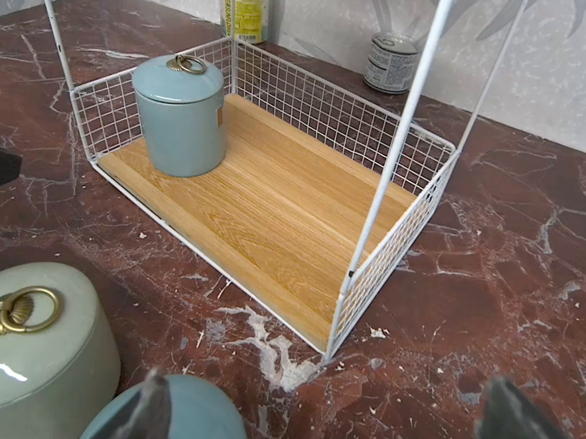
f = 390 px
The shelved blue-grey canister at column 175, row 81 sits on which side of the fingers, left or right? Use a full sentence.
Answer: Relative to my fingers, the shelved blue-grey canister is on my left.
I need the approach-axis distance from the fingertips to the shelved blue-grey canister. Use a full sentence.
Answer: The forward offset of the shelved blue-grey canister from the gripper's fingertips along the gripper's pointing direction is 276 millimetres.
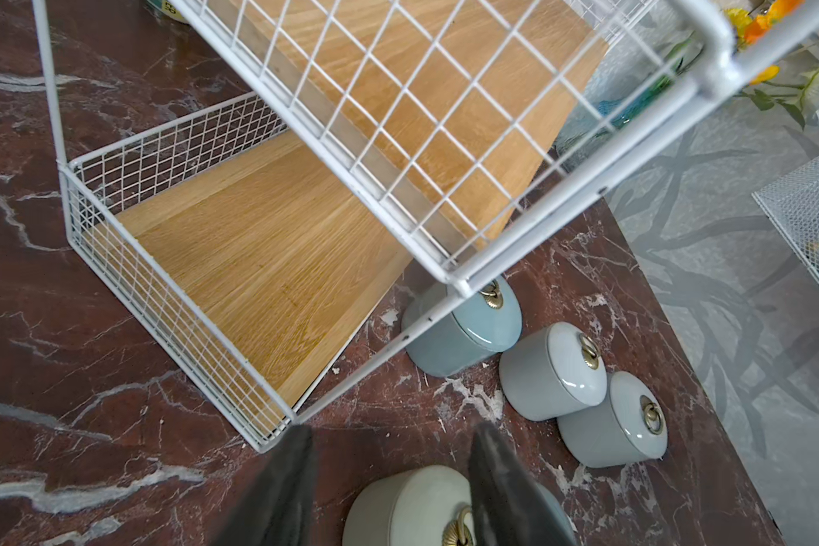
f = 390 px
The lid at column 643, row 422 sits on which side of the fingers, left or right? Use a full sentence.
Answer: Relative to my fingers, the lid at column 643, row 422 is on my right.
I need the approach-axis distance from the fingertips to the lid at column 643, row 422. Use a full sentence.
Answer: The forward offset of the lid at column 643, row 422 from the gripper's fingertips along the gripper's pointing direction is 187 millimetres.
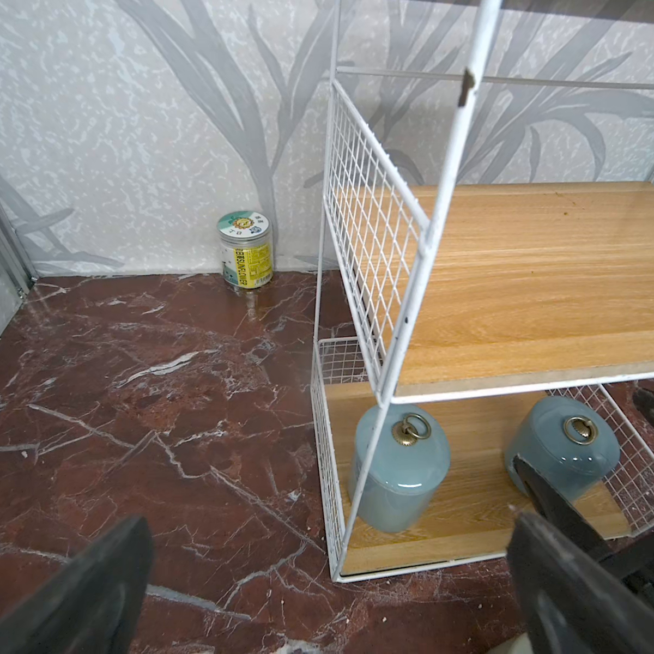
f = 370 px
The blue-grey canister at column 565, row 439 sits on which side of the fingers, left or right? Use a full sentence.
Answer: Relative to my fingers, the blue-grey canister at column 565, row 439 is on my right.
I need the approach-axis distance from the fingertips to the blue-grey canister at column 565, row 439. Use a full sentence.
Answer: The forward offset of the blue-grey canister at column 565, row 439 from the gripper's fingertips along the gripper's pointing direction is 184 millimetres.
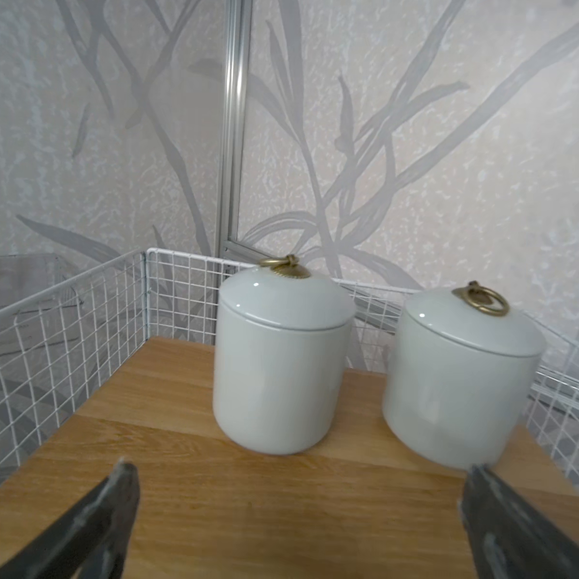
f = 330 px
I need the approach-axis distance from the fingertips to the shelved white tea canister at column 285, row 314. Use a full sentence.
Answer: The forward offset of the shelved white tea canister at column 285, row 314 from the gripper's fingertips along the gripper's pointing direction is 76 millimetres.
